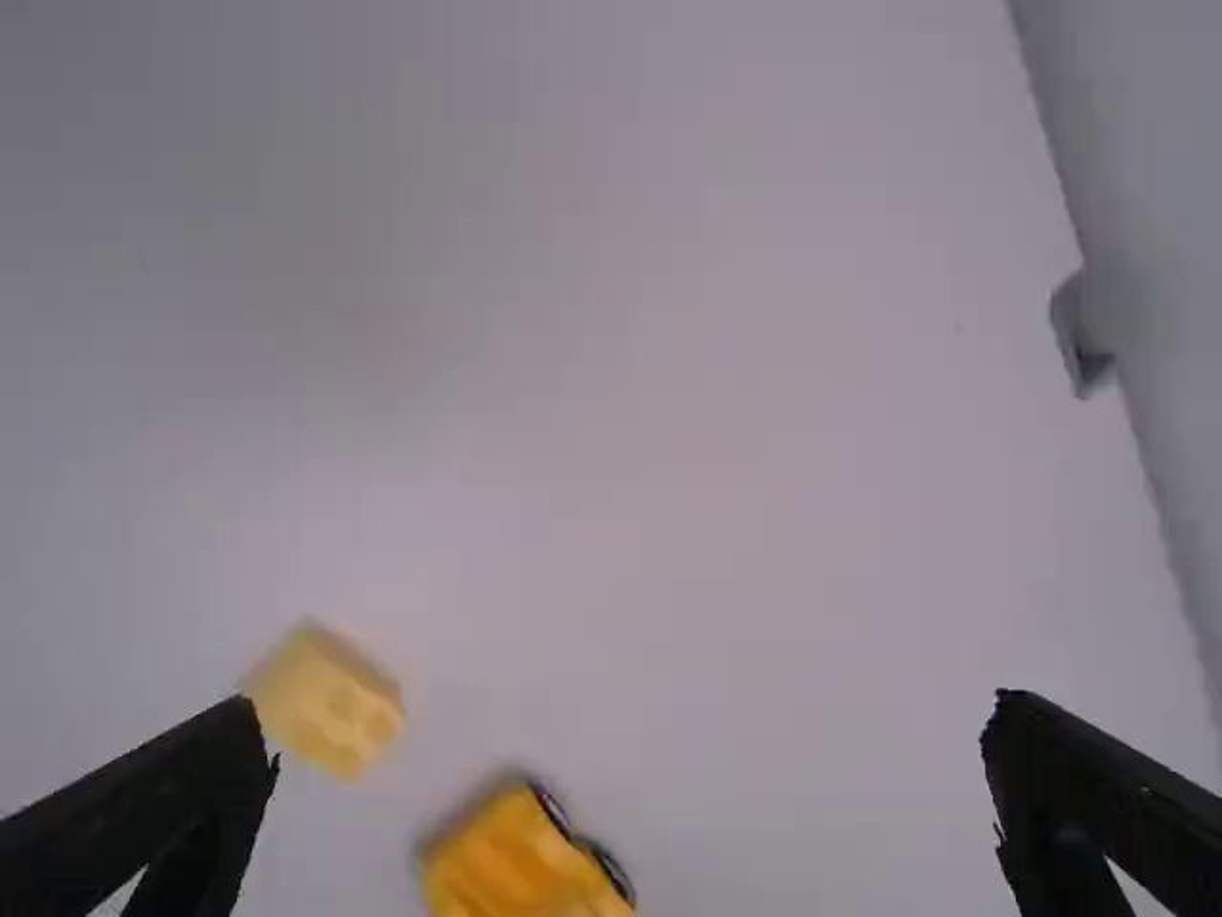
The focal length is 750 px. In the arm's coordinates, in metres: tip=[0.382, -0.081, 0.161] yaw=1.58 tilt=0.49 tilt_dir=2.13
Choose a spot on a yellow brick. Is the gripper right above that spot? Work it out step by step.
Yellow brick: at (329, 705)
Going straight down, the gripper lands at: (407, 463)
Gap right in the image: about -0.034 m
Gap up in the image: about -0.080 m
Image right, in the arm's axes = (cos(yaw), sin(yaw)) = (cos(1.58), sin(1.58)) = (-0.009, 1.000)
Image up, in the arm's axes = (-sin(yaw), cos(yaw)) = (-1.000, -0.009)
Move = gap right * image right + gap up * image up = -0.034 * (-0.009, 1.000) + (-0.080) * (-1.000, -0.009) = (0.080, -0.033) m
Target = tip + move = (0.382, -0.081) + (0.080, -0.033) = (0.462, -0.114) m
Distance to move = sqrt(0.080^2 + (-0.033)^2) = 0.087 m
Lined up (within 0.02 m)? 0.087 >= 0.02, so no
